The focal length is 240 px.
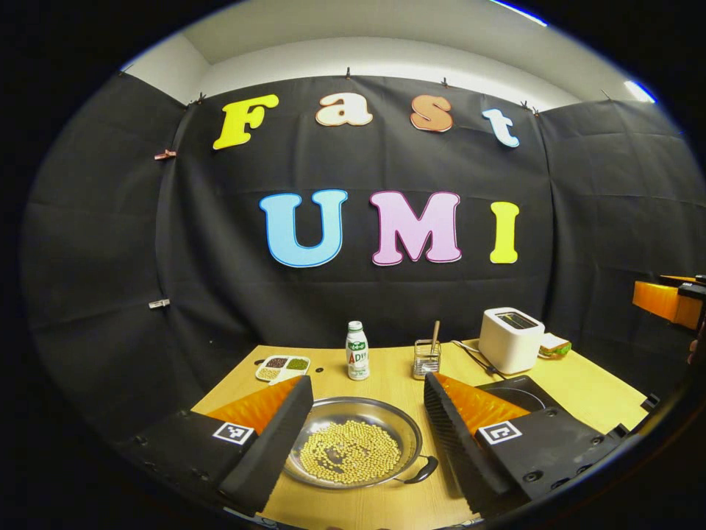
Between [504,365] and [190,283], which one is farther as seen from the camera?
[190,283]

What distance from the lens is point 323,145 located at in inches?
33.07

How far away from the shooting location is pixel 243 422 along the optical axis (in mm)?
81

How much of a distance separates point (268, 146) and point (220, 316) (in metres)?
0.824

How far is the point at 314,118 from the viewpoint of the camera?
82.8 cm

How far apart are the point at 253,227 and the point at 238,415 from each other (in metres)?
0.868

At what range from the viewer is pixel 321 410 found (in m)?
0.399

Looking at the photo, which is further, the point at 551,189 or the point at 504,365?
the point at 551,189

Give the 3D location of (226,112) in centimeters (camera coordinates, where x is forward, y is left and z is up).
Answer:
(81.7, 65.4, 86.6)

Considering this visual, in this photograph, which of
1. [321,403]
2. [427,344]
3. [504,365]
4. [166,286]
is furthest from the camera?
[166,286]

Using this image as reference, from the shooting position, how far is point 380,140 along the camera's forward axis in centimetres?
84.8

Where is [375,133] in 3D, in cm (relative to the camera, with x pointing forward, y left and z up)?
(84.4, -8.5, 62.6)

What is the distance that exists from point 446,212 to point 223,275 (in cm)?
92.4

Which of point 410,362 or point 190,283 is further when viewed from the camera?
point 190,283

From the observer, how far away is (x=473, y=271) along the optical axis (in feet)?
2.847

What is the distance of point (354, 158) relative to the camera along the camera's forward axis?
85.2cm

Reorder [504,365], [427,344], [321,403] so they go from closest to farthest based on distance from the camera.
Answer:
[321,403] < [504,365] < [427,344]

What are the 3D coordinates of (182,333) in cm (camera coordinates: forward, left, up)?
(79.2, 75.2, -33.1)

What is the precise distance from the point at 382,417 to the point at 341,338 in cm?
50.7

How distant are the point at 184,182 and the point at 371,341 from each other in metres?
1.136

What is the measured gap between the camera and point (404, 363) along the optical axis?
0.679 m

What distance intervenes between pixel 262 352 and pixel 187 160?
1029mm

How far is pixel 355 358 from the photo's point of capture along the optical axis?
1.969 ft
